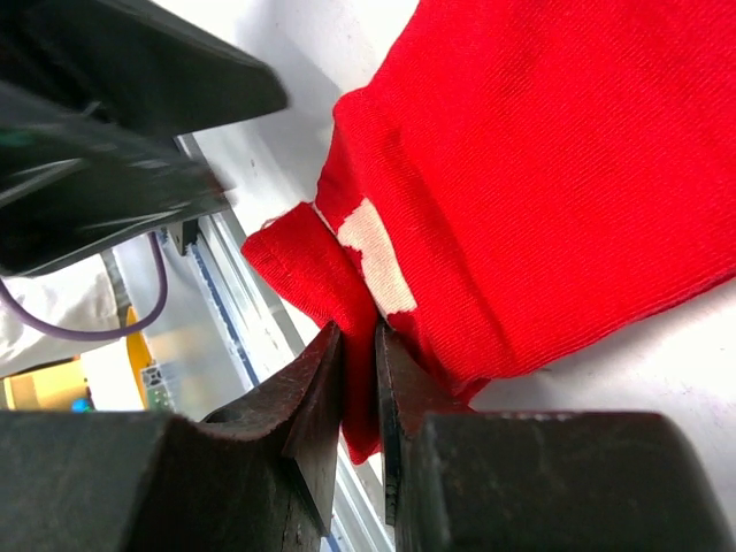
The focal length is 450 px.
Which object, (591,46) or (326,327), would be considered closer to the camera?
(591,46)

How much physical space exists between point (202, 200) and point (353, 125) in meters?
0.042

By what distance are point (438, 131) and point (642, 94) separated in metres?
0.040

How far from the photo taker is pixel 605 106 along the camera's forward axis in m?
0.071

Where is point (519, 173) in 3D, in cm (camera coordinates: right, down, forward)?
(2.6, -1.9, 8.4)

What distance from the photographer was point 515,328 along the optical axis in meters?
0.090

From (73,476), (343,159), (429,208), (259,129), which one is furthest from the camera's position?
(259,129)

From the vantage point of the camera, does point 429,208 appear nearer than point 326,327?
Yes

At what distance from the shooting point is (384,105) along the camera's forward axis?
0.106 metres

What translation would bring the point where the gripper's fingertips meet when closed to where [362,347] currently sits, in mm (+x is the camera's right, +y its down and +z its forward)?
(1, 3, -19)

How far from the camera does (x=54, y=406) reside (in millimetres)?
2020

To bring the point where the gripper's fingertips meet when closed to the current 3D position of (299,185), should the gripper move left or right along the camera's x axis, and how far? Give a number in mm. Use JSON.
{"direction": "left", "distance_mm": 26}

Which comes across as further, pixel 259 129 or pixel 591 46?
pixel 259 129

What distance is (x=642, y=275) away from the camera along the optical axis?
0.072 m

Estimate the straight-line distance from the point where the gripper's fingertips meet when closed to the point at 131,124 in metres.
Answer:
0.112

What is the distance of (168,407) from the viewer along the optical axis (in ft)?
2.421

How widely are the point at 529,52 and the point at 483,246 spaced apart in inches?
1.44

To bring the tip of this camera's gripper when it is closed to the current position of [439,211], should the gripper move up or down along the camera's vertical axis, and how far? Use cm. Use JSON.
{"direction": "up", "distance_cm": 3.2}

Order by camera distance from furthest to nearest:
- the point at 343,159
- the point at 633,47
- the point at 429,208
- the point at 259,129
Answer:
the point at 259,129, the point at 343,159, the point at 429,208, the point at 633,47

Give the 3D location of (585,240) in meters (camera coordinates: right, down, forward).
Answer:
(0.036, -0.006, 0.078)

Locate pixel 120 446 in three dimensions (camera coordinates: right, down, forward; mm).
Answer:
(-19, 13, 33)

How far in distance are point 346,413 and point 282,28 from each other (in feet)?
0.434

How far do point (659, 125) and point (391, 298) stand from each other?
7.3cm

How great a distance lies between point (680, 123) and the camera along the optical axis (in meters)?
0.065

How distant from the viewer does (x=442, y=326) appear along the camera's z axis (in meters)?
0.101

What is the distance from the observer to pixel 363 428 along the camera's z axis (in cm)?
13.0

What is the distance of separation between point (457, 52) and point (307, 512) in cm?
8.9
